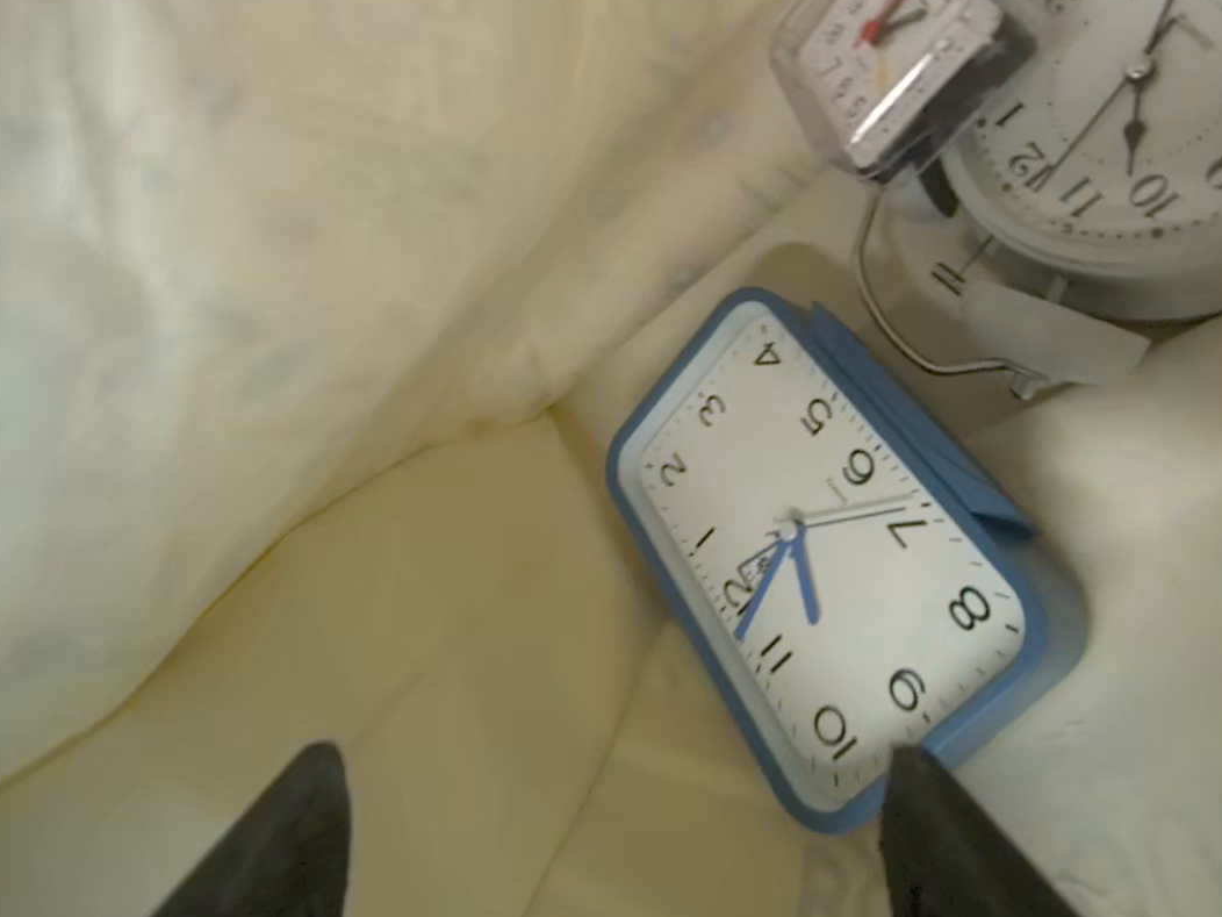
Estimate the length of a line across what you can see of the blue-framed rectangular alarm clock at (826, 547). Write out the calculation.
Actual size: about 10.5 cm
Edges: (701, 658), (953, 437)
Size in pixels = sqrt((953 - 701)^2 + (658 - 437)^2) = 335 px
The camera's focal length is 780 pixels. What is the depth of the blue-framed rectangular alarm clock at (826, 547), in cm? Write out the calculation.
Depth = focal length * actual size / size in pixels = 780 * 10.5 / 335 = 24.4 cm
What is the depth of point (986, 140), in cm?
22.4
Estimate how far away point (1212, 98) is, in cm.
19.8
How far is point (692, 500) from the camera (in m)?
0.284
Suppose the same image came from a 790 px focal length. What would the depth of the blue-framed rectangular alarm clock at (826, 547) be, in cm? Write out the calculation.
Depth = focal length * actual size / size in pixels = 790 * 10.5 / 335 = 24.8 cm
